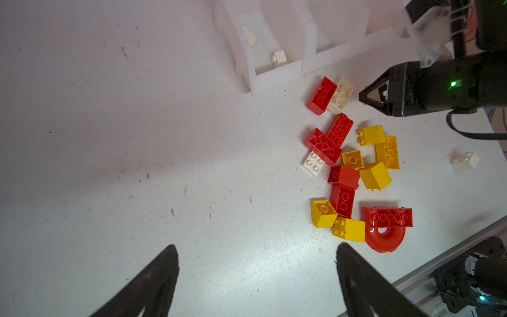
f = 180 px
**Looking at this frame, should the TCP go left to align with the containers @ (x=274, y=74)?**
No

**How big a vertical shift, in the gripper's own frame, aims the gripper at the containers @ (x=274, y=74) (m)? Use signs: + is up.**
+0.07

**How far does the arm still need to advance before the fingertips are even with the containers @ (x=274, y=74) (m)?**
0.27

